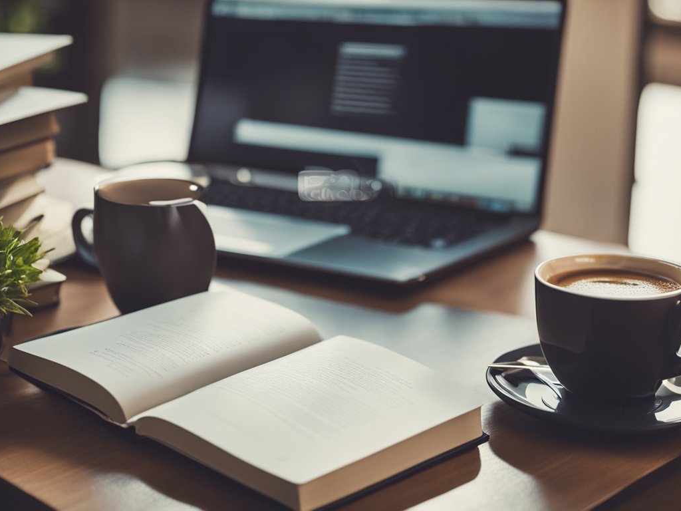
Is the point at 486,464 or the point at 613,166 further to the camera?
the point at 613,166

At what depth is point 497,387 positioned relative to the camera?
56 centimetres

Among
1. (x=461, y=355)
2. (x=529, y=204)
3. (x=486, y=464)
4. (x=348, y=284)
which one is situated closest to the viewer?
(x=486, y=464)

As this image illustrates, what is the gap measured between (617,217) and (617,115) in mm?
281

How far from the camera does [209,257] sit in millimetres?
690

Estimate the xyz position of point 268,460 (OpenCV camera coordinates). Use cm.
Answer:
(-4, 11, 43)

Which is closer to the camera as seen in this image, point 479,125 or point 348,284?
point 348,284

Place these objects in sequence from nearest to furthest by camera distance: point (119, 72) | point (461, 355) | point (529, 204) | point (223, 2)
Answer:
point (461, 355) < point (529, 204) < point (223, 2) < point (119, 72)

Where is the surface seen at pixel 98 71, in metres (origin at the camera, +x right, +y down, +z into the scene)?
(-1.09, -0.83, 3.56)

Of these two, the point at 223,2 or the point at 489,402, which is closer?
the point at 489,402

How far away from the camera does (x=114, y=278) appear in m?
0.67

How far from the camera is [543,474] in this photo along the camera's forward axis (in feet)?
1.58

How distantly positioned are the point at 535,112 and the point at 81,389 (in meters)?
0.66

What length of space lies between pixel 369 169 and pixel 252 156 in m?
0.19

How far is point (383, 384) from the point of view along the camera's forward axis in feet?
1.69

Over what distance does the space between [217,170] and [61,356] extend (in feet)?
2.15

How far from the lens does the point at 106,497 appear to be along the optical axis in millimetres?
443

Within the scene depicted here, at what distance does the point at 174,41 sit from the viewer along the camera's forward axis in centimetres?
387

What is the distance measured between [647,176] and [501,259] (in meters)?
1.67

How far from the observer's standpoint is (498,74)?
39.3 inches

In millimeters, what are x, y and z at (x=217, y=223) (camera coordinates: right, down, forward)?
(-143, -37, 926)

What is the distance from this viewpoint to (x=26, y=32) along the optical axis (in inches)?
115

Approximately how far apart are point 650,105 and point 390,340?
1850 mm
